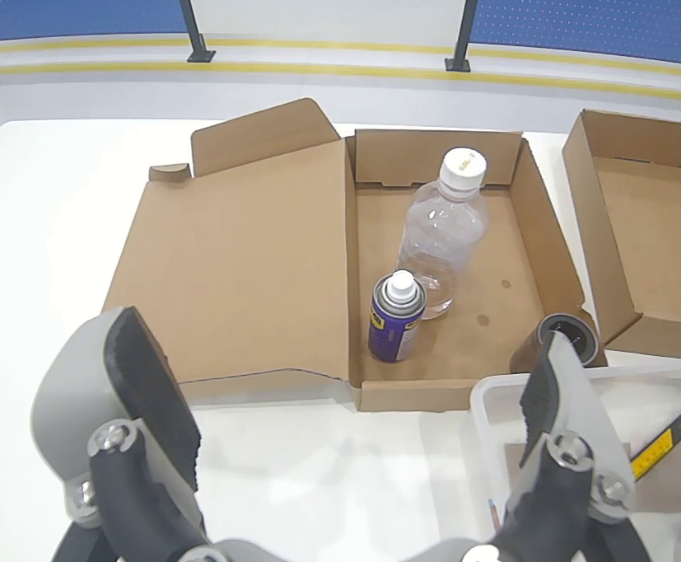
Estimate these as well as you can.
Along the camera's viewing axis, the point at (547, 21) is 2.1 meters out.
The camera's distance to the purple spray can located at (394, 317) comes out to 0.3 meters.
The camera's distance to the point at (37, 106) comes out to 2.2 meters.
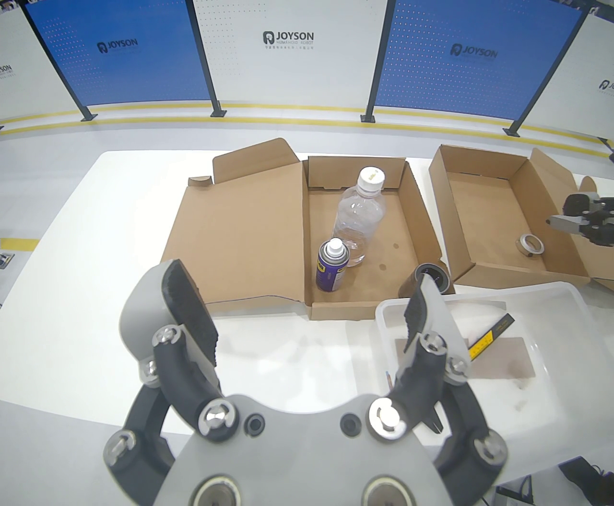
Along the camera's viewing axis, the point at (126, 146) is 2.0 meters out.
The camera's distance to the purple spray can located at (329, 268) comes out to 0.3 meters.
The camera's distance to the point at (106, 378) comes out to 0.3 meters.
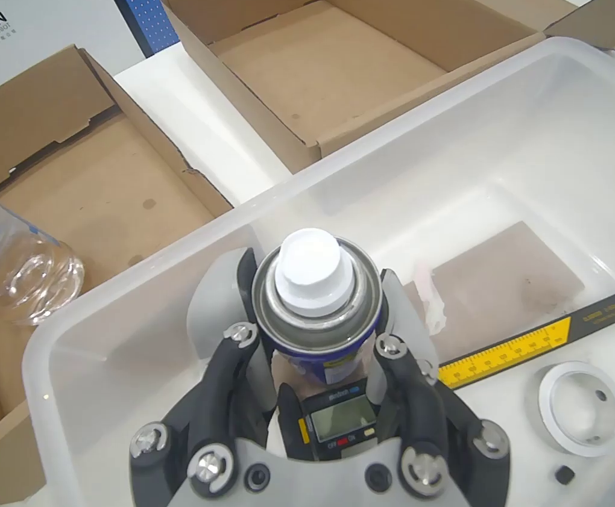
Along the camera's viewing axis, the point at (428, 253) is 0.2 meters out.
The camera's distance to the spray can located at (306, 271) comes out to 0.1 meters.
The camera's distance to the point at (83, 100) comes out to 0.3 meters.
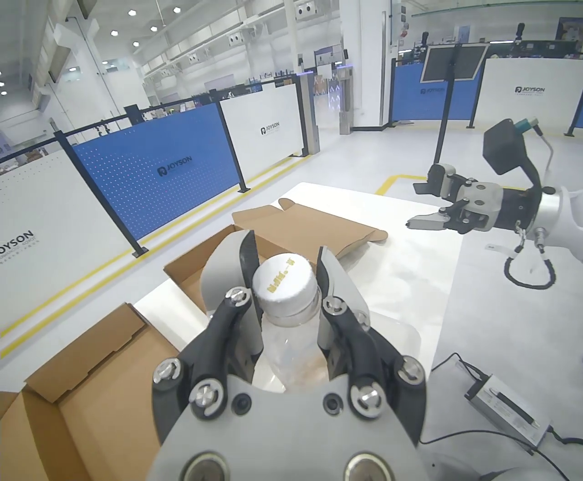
Along the camera's viewing axis, the point at (76, 183) is 1.7 meters out.
The camera's distance to the white cap located at (283, 284) comes out to 0.1 meters.
The camera's distance to the power brick located at (502, 405) comes out to 0.7 meters.
